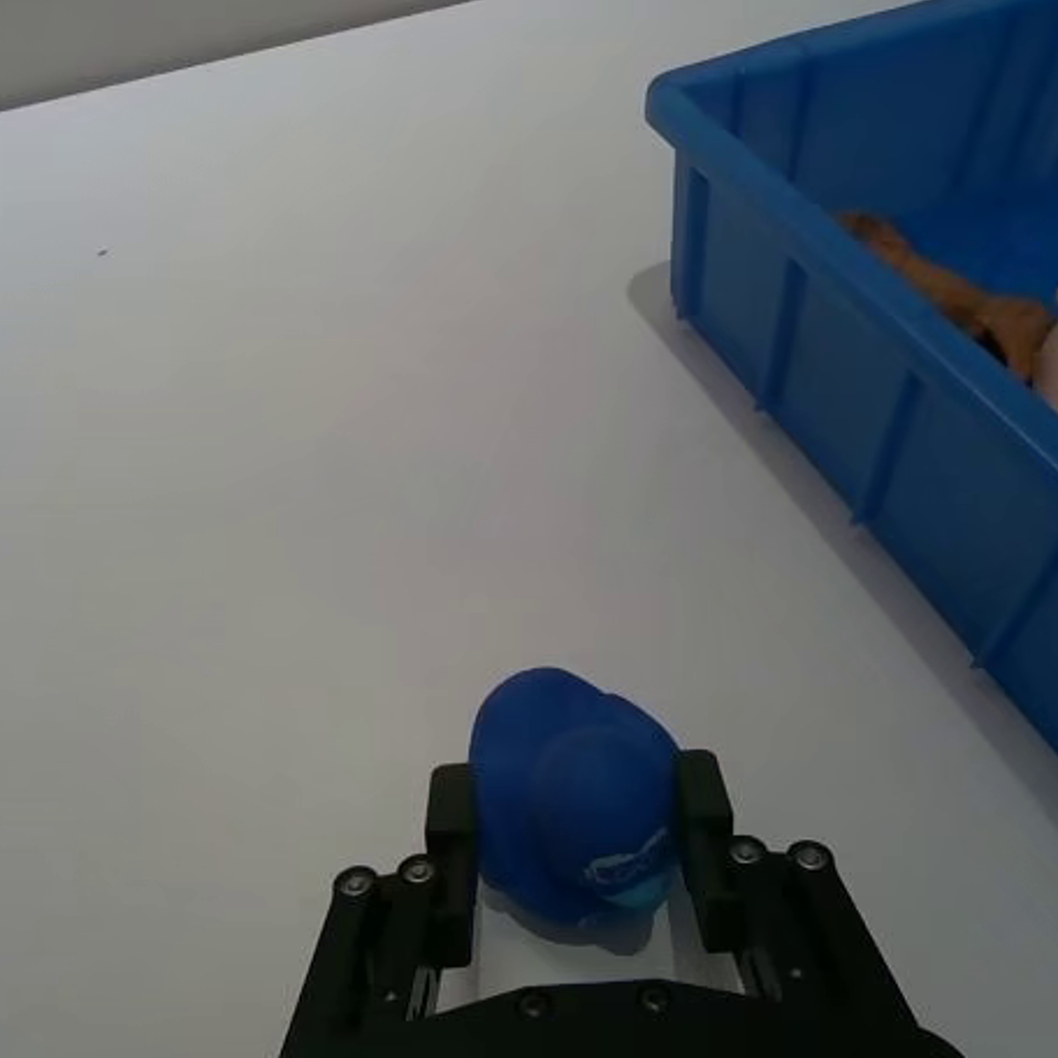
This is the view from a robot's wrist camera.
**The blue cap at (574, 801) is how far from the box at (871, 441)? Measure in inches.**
roughly 4.6 in

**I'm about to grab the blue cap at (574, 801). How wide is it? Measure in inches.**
roughly 1.4 in

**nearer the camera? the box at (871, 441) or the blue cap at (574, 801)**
The blue cap.

